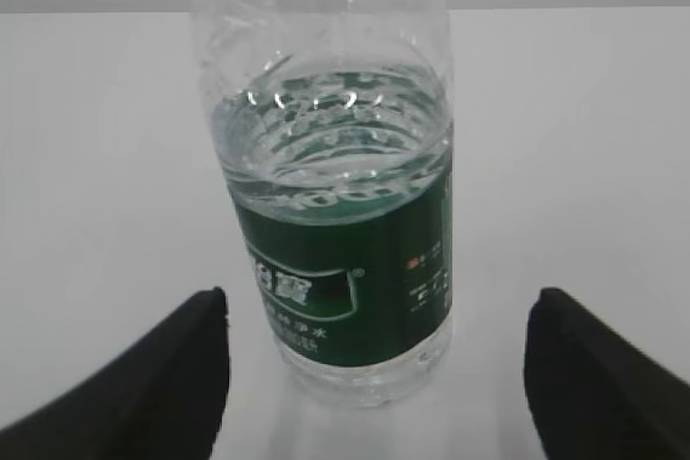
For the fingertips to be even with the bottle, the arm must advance 300 millimeters.
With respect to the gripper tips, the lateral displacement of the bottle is 29 millimeters to the left.
